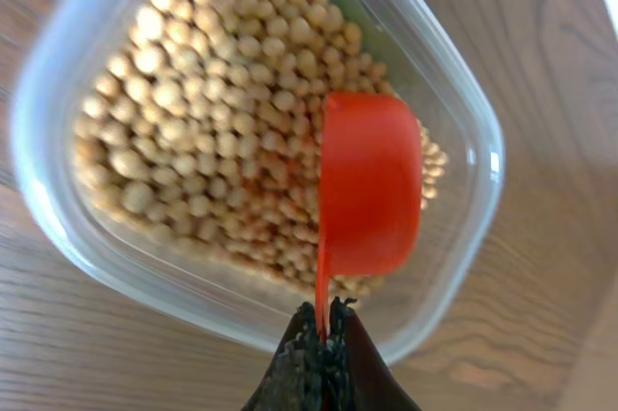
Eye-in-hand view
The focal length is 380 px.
The along-axis distance from the fingertips to the scoop works out to 1in.
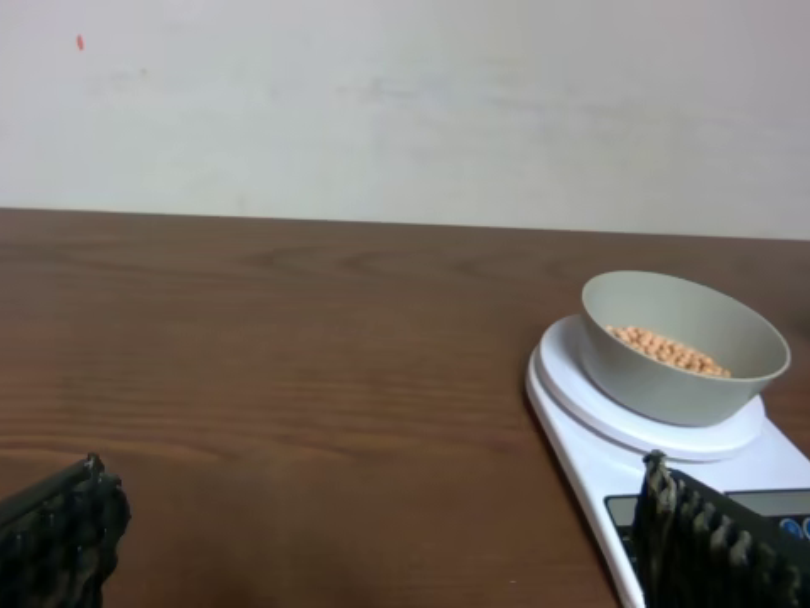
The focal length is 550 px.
The along-axis distance from the fingertips to the bowl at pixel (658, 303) works out to 11in.
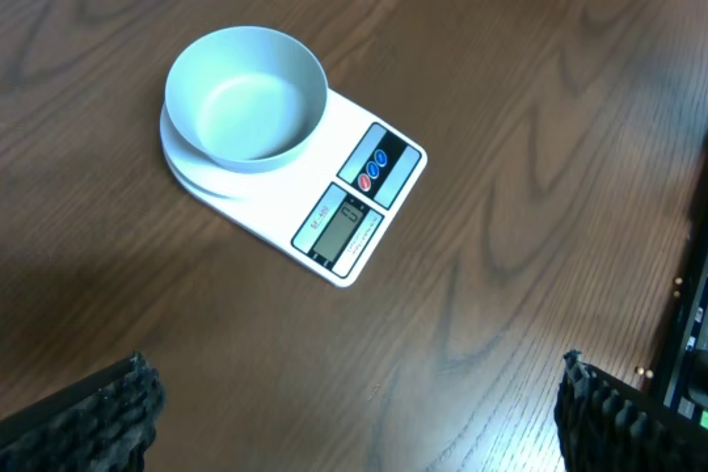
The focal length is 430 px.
The along-axis distance from the fingertips to the scale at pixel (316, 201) works out to 11in.
